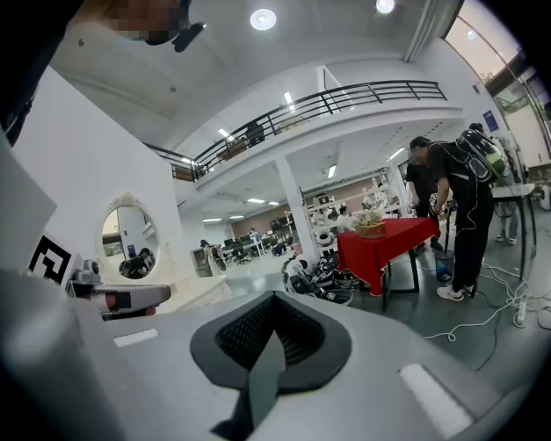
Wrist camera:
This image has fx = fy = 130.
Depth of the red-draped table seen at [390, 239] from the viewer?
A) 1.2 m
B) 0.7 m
B
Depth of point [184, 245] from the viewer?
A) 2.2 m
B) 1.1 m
B
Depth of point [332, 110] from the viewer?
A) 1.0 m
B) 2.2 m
B
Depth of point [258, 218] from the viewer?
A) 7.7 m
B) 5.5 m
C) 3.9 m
B
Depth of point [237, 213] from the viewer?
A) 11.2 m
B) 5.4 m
B
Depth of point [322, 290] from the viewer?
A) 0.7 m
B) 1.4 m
B
